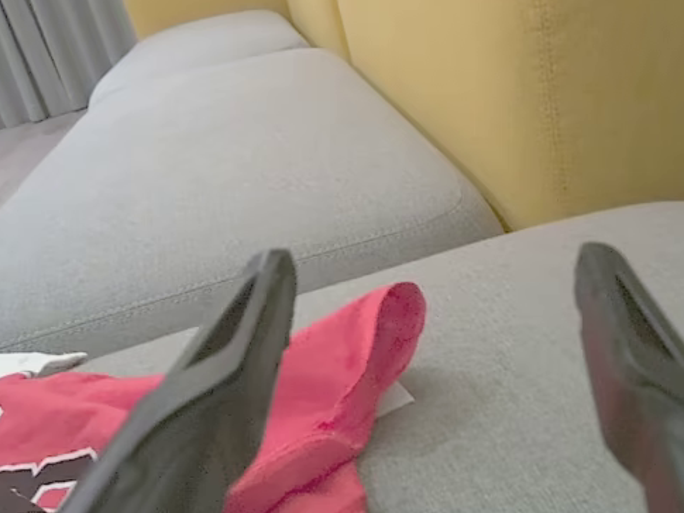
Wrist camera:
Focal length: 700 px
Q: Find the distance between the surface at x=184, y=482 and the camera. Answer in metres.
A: approx. 0.071m
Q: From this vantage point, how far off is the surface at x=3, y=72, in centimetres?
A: approx. 344.4cm
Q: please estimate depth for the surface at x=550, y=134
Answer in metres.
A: approx. 0.569m
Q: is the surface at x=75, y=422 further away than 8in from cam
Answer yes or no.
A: yes
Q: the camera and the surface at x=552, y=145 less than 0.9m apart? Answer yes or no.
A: yes
